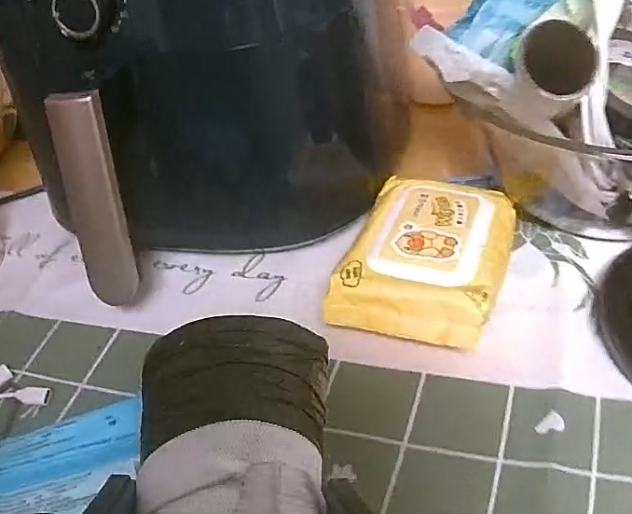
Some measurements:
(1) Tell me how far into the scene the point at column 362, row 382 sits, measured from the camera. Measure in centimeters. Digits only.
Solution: 37.1
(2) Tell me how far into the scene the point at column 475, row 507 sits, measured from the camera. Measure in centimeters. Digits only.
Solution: 30.0
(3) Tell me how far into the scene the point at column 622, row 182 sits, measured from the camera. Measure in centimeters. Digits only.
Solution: 37.2
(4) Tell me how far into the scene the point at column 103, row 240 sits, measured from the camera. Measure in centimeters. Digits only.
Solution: 38.5
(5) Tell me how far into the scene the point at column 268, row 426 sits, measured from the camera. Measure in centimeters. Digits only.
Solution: 12.8
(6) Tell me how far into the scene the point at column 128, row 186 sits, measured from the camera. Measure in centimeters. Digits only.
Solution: 42.7
